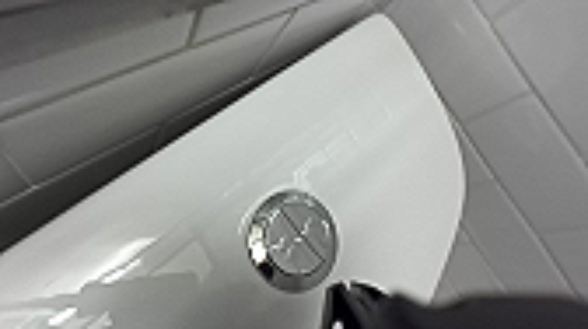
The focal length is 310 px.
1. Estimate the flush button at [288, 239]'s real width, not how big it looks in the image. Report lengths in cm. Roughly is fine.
It's about 6 cm across.
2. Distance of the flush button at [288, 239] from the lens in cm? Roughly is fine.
20 cm or so.
